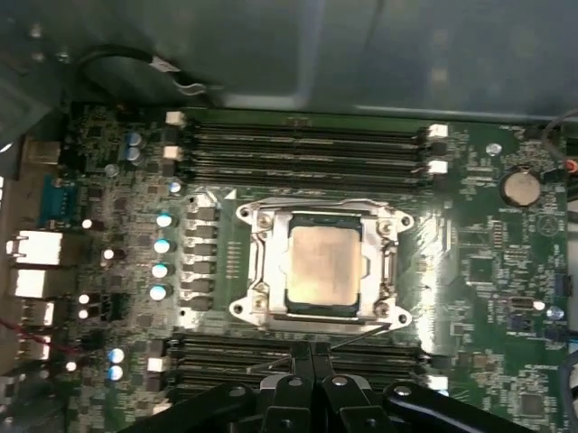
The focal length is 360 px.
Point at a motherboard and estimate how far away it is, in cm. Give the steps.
Location: (246, 234)
Edges: (78, 269), (565, 269)
Span in the image = 565 - 78 = 487 px
Actual span ≈ 28.5 cm
Distance = focal length * actual span / span in the image = 360 * 28.5 / 487 = 21.1 cm
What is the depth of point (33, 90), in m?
0.158
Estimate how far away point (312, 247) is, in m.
0.201
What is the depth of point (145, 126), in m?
0.217
